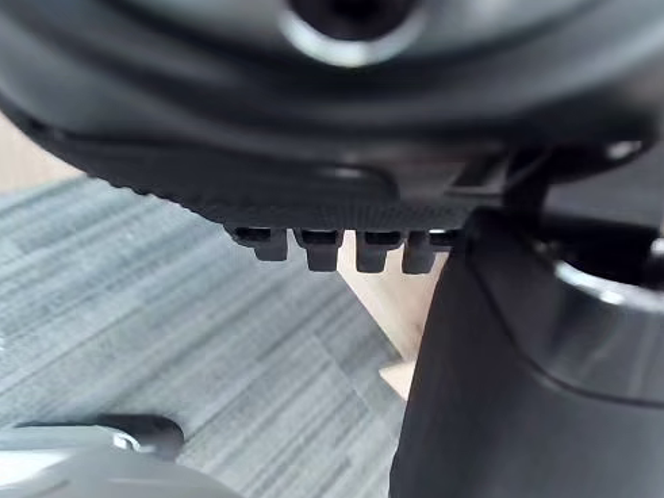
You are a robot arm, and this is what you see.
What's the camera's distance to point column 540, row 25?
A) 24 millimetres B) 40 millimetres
B
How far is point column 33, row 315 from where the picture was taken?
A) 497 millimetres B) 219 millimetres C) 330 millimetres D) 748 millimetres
A
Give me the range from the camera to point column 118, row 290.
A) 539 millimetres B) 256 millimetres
A
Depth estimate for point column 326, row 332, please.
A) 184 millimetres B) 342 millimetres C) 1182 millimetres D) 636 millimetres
D
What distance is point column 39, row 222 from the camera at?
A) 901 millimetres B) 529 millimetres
B
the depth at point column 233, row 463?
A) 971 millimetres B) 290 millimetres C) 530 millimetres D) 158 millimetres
C
